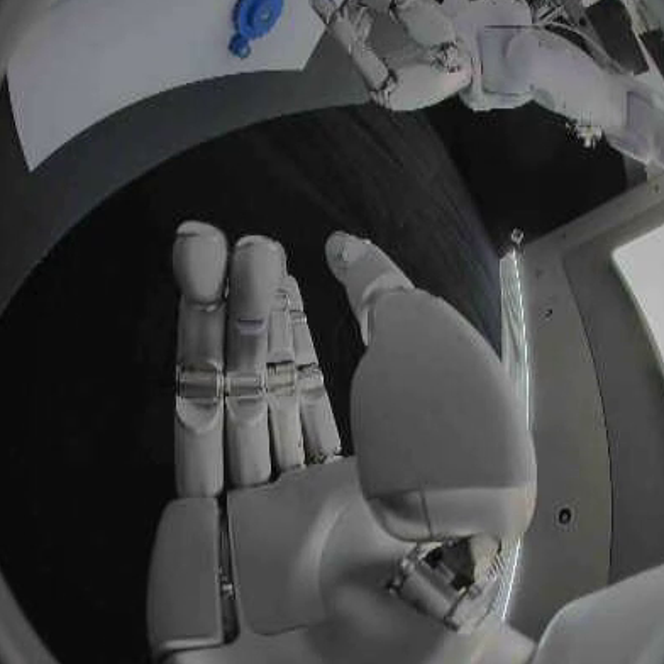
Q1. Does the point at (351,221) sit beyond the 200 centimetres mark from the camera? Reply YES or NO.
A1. NO.

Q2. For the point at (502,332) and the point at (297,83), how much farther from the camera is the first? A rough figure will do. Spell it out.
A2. One hundred sixty-seven centimetres.

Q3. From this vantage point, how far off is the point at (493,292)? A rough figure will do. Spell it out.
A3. Two hundred two centimetres.

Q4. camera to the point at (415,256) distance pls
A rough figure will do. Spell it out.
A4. One hundred twenty-two centimetres.

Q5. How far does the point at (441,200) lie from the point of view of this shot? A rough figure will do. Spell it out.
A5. One hundred sixty-five centimetres.

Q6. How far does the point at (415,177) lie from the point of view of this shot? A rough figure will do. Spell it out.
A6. One hundred forty-seven centimetres.

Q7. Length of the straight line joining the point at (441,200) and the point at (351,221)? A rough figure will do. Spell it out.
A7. One hundred fifteen centimetres.

